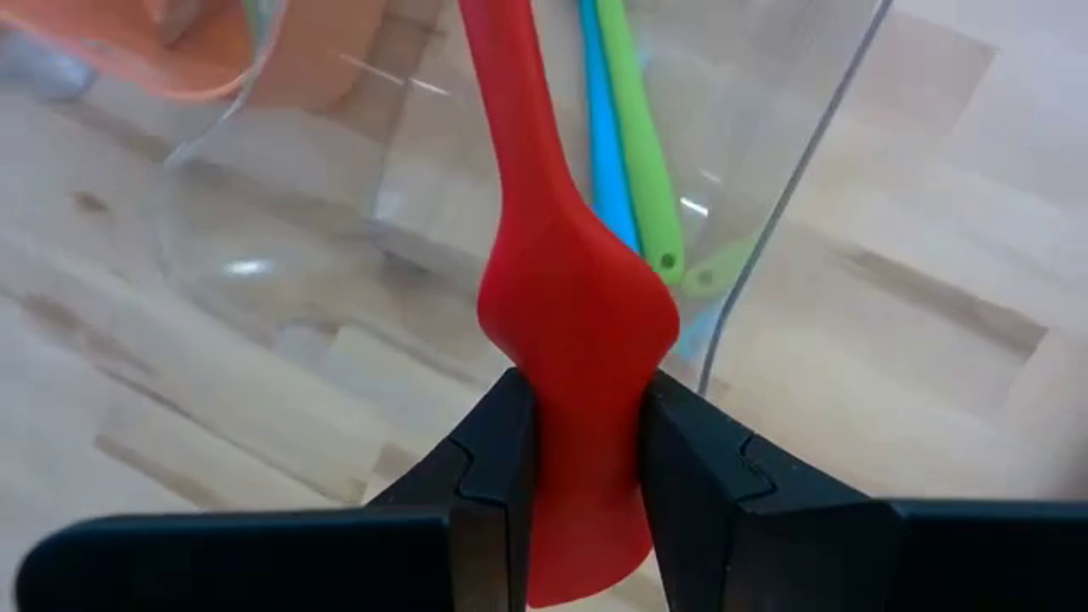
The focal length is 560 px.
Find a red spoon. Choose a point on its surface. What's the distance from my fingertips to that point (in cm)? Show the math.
Where the fingertips would meet: pixel (595, 400), depth ≈ 10.9 cm
Red spoon: pixel (575, 306), depth ≈ 8.8 cm
Ahead = object depth - fingertip depth = 8.8 - 10.9 = -2.1 cm
Right of the fingertips ≈ -0.5 cm
Down from the fingertips ≈ -1.8 cm
Straight-line distance = sqrt(ahead^2 + right^2 + down^2) = sqrt((-2.1)^2 + (-0.5)^2 + (-1.8)^2) = 2.8 cm
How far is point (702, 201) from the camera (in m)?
0.236
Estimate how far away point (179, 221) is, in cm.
28.3
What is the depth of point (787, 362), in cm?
23.6
